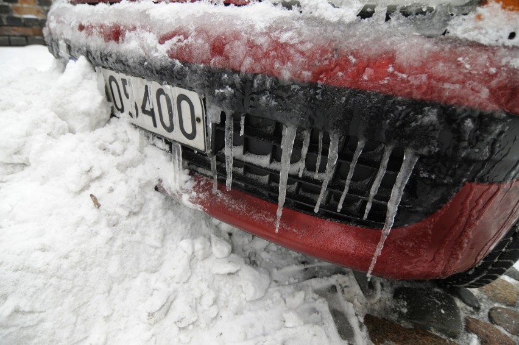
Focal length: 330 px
**Question:** Estimate the actual length of the icicle at (394, 201). Give it in cm.
**Answer:** close to 22.1 centimeters

**Question:** Who is nearer to the camera, the icicle at (394, 201) or the license plate at (159, 107)?
**Answer:** The icicle, by the look of it.

